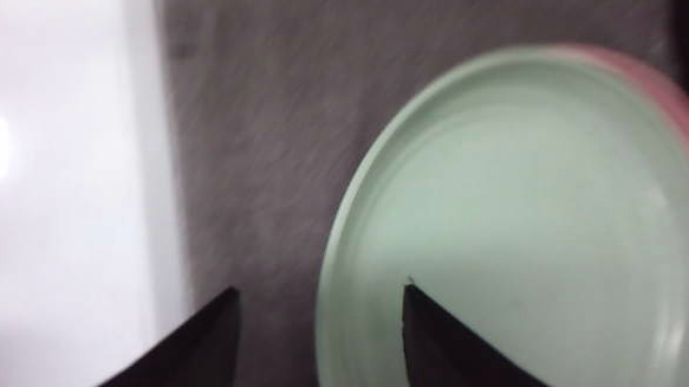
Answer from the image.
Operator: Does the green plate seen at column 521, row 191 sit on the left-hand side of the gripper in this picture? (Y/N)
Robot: N
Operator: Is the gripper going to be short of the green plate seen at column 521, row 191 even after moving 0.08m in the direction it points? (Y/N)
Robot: Y
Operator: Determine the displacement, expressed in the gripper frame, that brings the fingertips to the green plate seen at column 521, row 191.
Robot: right: 0.091m; down: 0.022m; forward: 0.120m
